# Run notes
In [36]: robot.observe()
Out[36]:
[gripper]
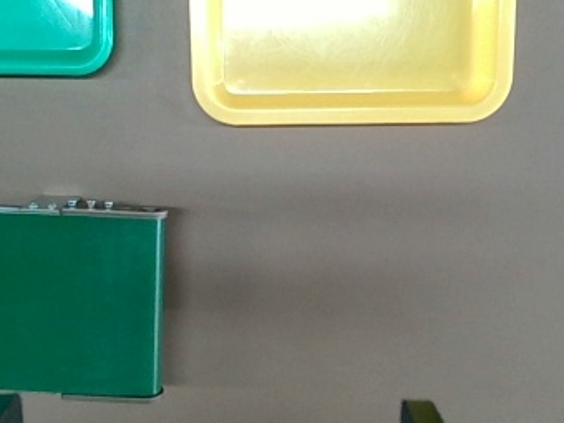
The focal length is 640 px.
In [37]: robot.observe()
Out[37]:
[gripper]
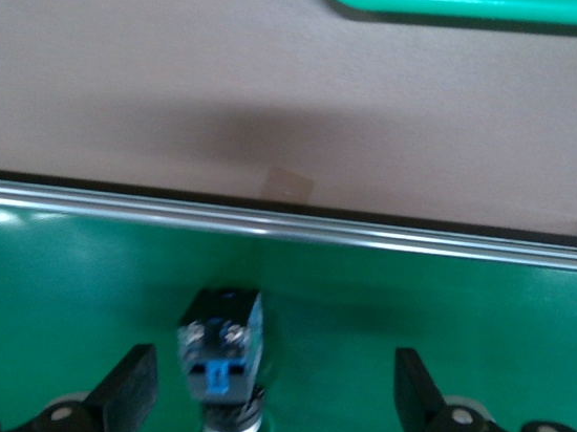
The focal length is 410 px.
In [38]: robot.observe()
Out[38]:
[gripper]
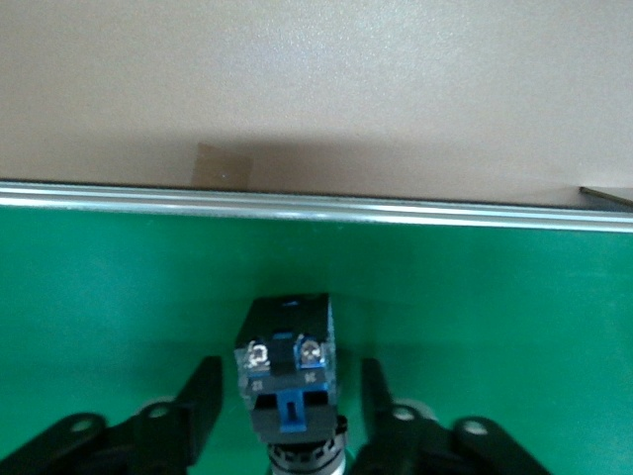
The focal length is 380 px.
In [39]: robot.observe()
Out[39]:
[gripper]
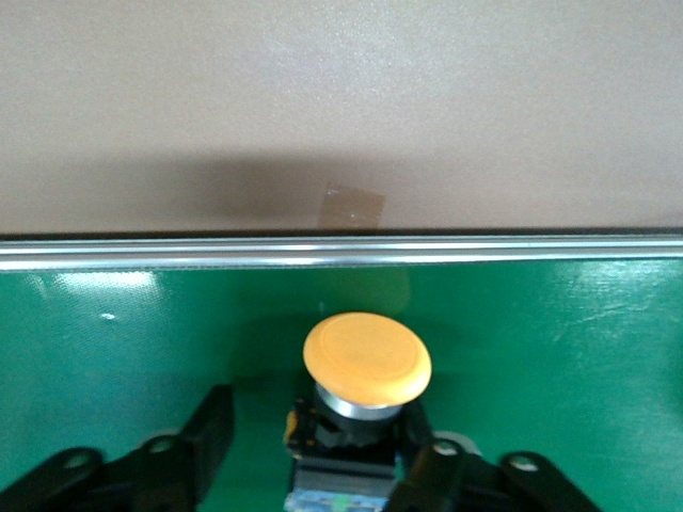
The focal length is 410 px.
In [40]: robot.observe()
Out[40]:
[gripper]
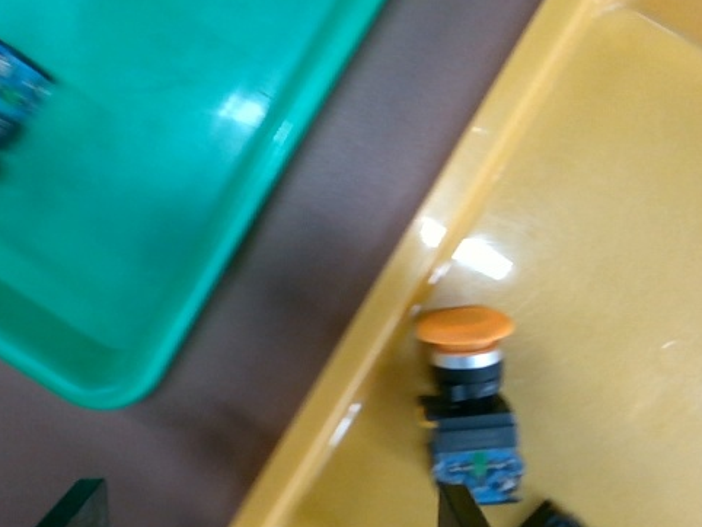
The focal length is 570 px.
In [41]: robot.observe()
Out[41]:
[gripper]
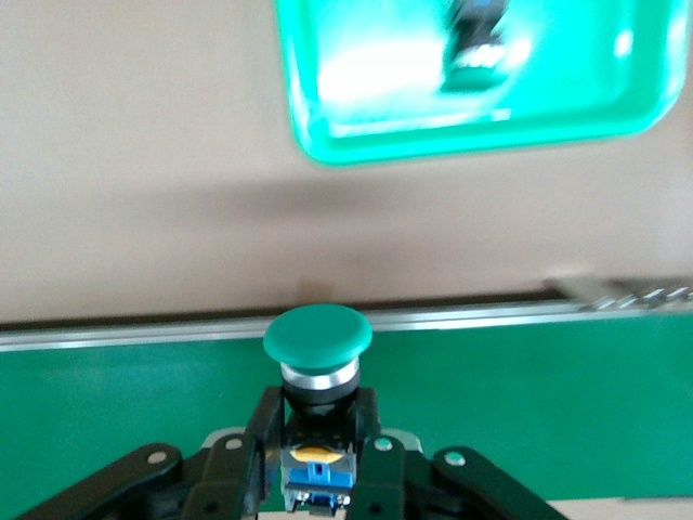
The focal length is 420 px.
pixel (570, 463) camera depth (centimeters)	30.0
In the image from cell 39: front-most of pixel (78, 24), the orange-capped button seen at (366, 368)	orange-capped button seen at (366, 368)
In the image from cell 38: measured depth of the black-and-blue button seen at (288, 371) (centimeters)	11.4
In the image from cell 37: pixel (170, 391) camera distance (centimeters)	22.0
